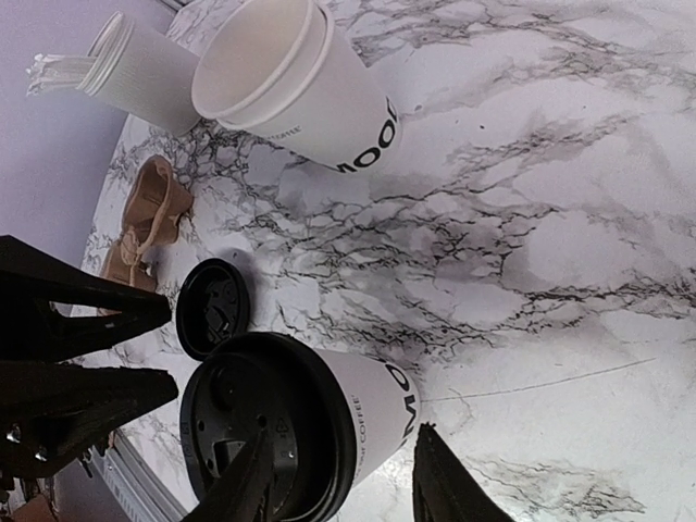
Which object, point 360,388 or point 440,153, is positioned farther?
point 440,153

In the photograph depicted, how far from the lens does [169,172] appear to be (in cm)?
35.1

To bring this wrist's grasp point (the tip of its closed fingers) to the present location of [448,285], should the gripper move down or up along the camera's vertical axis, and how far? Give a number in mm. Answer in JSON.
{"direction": "up", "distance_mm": 35}

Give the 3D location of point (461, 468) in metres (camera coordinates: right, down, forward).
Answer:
(0.027, 0.046, 0.071)

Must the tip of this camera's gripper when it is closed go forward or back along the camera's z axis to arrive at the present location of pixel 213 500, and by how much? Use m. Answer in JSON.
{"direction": "back", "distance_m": 0.033}

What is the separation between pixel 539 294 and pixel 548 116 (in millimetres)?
111

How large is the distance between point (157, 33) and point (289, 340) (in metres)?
0.408

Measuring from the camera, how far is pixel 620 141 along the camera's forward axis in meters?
0.172

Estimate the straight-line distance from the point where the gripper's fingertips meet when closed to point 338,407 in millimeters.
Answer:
30

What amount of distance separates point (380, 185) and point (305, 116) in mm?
93

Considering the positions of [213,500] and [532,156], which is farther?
[532,156]

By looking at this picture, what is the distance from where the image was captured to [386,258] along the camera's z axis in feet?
0.808

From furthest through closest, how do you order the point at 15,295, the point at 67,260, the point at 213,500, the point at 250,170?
1. the point at 67,260
2. the point at 250,170
3. the point at 15,295
4. the point at 213,500

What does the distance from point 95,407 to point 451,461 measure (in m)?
0.119

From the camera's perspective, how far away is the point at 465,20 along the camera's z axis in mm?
244

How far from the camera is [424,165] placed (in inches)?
9.58

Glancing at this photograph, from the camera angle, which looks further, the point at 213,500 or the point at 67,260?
the point at 67,260

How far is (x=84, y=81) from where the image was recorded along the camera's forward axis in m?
0.309

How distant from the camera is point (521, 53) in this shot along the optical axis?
215 mm

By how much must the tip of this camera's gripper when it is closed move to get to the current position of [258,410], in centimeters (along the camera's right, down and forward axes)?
(-3.0, 0.3, 3.2)

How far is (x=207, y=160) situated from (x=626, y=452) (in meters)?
0.446

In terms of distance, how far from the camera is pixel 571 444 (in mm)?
159

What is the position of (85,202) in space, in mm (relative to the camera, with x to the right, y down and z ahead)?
(-486, -106, 603)

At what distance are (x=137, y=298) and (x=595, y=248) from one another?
0.736 feet

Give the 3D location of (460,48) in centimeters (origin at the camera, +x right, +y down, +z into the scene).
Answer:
(9.2, -15.8, 24.3)

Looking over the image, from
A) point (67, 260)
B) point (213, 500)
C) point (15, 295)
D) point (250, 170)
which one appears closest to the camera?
point (213, 500)

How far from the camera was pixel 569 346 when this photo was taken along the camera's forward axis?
6.80 inches
